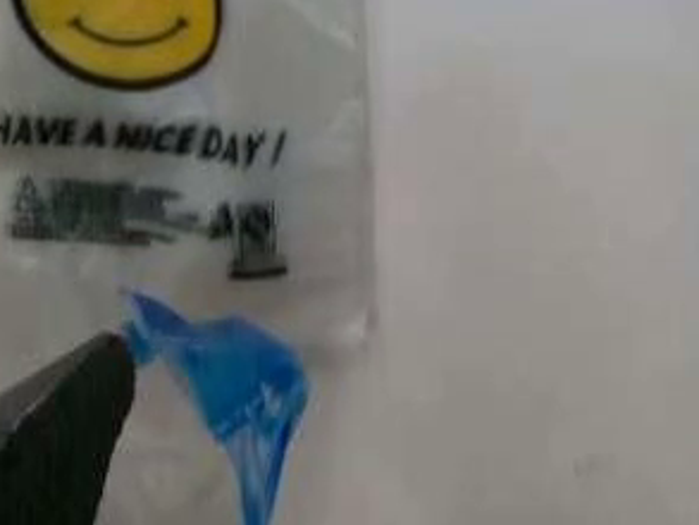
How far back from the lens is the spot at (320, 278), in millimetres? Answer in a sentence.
Relative to the camera, the spot at (320, 278) sits at a depth of 535mm.
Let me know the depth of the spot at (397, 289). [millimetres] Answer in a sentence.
From the viewpoint of this photo, the spot at (397, 289) is 548mm away.
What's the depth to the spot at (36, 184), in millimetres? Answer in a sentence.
As far as I can tell, the spot at (36, 184) is 527mm from the camera.
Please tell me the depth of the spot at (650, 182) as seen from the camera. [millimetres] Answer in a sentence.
The camera sees the spot at (650, 182) at a depth of 505mm.
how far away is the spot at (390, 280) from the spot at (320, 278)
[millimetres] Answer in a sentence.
As the crow flies, the spot at (320, 278) to the spot at (390, 280) is 50mm.
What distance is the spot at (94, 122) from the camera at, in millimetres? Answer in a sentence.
The camera sees the spot at (94, 122) at a depth of 509mm.
